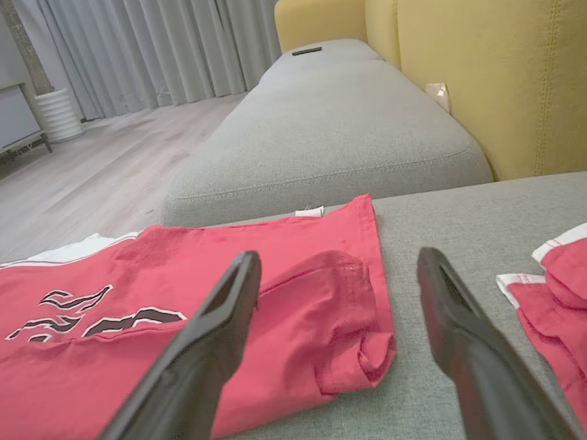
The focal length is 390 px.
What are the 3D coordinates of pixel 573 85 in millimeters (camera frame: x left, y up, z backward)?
(-353, 171, -456)

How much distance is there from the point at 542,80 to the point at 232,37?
355.6cm

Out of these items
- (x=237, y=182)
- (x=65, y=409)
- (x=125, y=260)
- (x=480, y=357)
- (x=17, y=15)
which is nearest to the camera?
(x=480, y=357)

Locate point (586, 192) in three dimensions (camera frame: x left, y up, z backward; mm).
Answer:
(-278, 27, -341)

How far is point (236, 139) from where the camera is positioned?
2.577ft

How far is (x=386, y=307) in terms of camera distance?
0.237 m

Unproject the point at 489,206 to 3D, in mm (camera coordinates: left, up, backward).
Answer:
(-183, 12, -346)

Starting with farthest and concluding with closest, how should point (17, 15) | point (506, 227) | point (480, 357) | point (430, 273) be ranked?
point (17, 15), point (506, 227), point (430, 273), point (480, 357)

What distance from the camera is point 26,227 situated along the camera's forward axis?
170.8cm

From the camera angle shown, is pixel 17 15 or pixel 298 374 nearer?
pixel 298 374

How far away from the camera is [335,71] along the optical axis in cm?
127.6

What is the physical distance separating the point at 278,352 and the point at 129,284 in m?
0.186

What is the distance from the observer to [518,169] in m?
0.557

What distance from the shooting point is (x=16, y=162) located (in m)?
2.943

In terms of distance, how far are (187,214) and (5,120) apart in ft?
8.713

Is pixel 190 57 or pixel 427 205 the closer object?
pixel 427 205

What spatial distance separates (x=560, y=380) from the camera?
0.547 feet

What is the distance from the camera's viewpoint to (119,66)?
3791 millimetres

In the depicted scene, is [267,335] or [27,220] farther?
[27,220]

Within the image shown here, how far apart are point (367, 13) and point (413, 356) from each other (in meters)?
2.564

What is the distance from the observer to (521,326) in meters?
0.210

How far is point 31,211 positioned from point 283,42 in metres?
1.916

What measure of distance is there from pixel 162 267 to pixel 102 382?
0.411 ft
